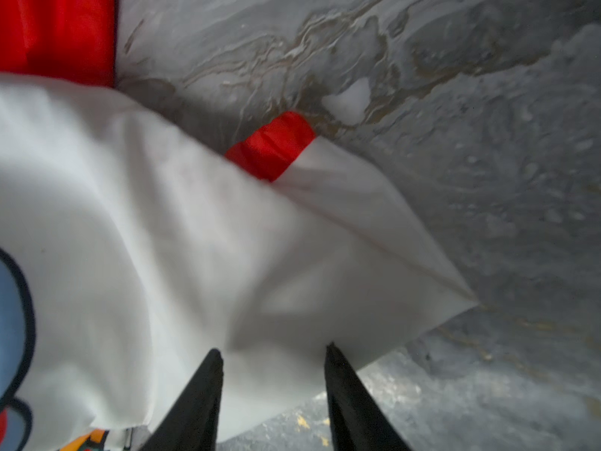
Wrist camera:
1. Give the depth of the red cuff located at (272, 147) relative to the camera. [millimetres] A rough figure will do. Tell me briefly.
The red cuff located at (272, 147) sits about 105 millimetres away.
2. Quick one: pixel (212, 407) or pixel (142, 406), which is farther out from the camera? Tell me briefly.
My answer is pixel (142, 406).
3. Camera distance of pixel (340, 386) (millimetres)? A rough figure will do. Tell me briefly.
Approximately 82 millimetres.
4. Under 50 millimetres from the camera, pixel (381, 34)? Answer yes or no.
no
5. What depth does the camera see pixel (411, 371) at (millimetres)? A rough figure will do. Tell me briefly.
Roughly 117 millimetres from the viewpoint.
